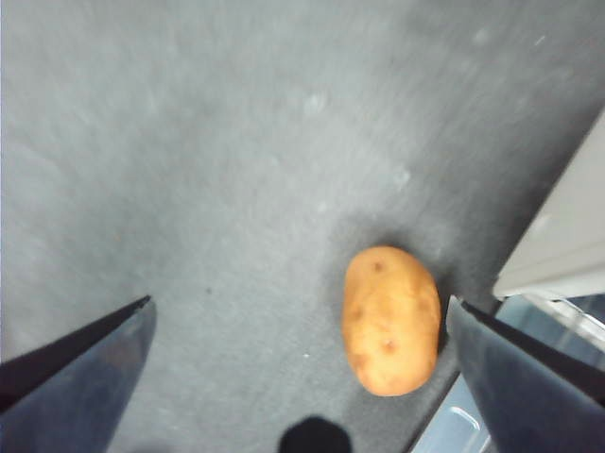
Question: The potato @ [390, 320], left or right of the fingertips, and how much? Measure in mm. Return JSON. Use signs: + is right.
Answer: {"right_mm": 48}

Question: How far from the camera would you say the potato @ [390, 320] is? Measure in mm. Return JSON.
Answer: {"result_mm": 252}

Question: Does the oven @ [557, 241] lie left or right of the jaws? Return JSON.
Answer: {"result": "right"}

Question: In the camera's picture, would you move the gripper up or down to point at the potato @ [390, 320]? Return JSON.
Answer: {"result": "down"}

